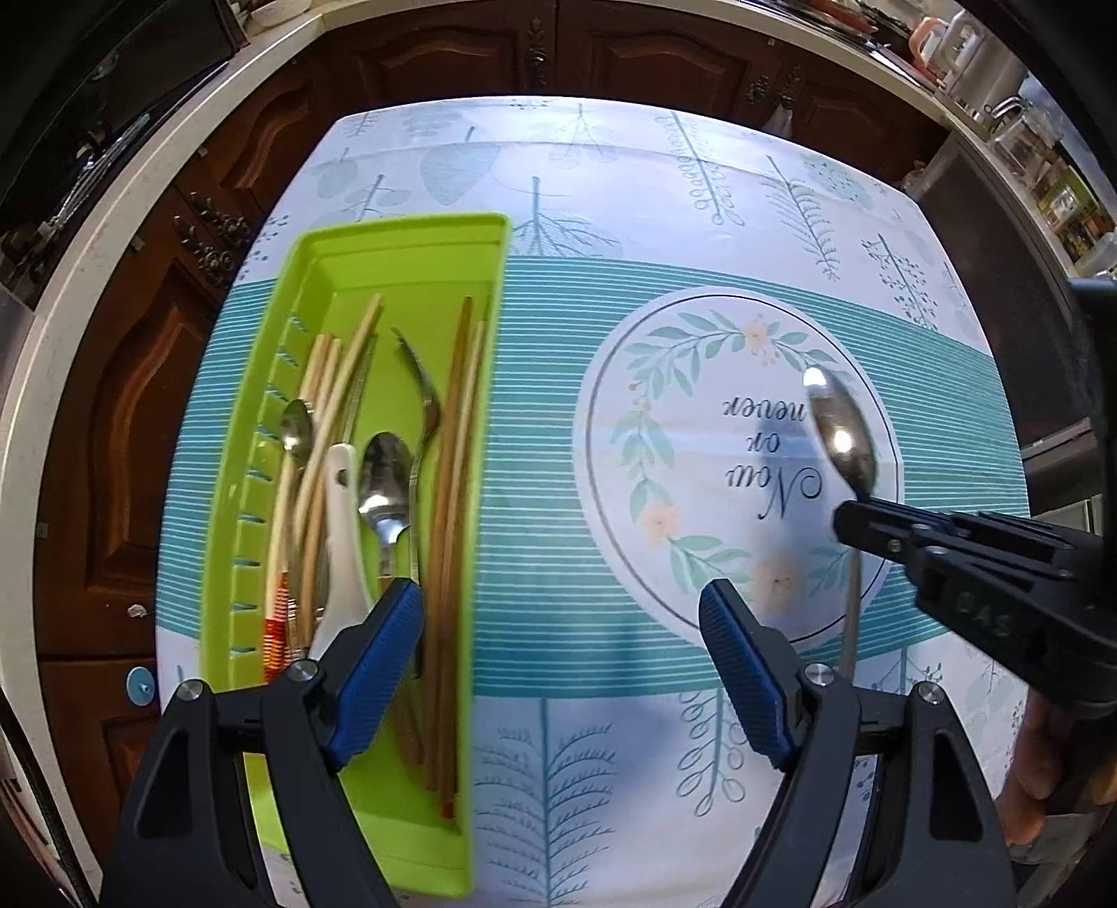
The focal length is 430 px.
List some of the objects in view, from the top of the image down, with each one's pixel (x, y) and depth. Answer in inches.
1. green plastic tray: [424, 268]; 8.0 in
2. wooden chopstick: [324, 427]; 7.0 in
3. white ceramic spoon: [350, 601]; 6.2 in
4. wooden chopstick: [300, 628]; 6.2 in
5. wooden chopstick: [274, 648]; 6.2 in
6. wooden chopstick: [445, 743]; 5.9 in

